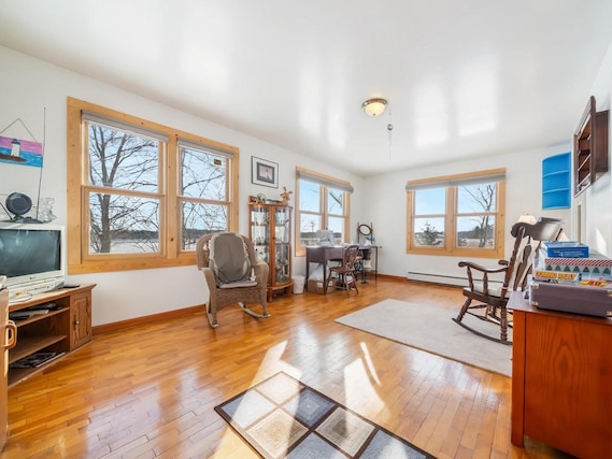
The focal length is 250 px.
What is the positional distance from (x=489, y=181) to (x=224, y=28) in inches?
188

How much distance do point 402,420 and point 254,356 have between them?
48.6 inches

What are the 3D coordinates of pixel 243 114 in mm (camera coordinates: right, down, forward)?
(-780, -1463, 3173)

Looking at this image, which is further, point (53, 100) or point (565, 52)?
point (53, 100)

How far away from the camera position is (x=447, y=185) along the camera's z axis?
4.84 m

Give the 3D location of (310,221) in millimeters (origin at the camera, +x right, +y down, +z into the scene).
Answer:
(106, -154, 5016)

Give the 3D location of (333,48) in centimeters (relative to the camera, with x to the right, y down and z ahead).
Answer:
(23, -146, 198)

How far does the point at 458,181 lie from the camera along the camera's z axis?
469cm

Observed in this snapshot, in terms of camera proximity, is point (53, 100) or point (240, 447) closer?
point (240, 447)

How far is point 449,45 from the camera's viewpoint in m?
1.88

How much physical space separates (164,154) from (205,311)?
206 cm

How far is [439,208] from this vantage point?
5073 millimetres

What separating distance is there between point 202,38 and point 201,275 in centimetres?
263

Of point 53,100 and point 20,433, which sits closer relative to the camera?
point 20,433

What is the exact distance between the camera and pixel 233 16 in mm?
1739

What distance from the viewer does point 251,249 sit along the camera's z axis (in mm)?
3274

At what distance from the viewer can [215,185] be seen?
3577 mm

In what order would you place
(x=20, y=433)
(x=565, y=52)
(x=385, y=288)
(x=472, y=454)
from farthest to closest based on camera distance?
(x=385, y=288)
(x=565, y=52)
(x=20, y=433)
(x=472, y=454)

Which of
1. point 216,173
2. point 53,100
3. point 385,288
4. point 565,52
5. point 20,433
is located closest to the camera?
point 20,433

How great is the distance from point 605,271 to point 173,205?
366cm

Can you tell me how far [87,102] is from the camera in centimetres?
254

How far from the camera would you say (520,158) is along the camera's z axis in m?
4.14

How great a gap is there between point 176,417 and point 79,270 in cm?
195
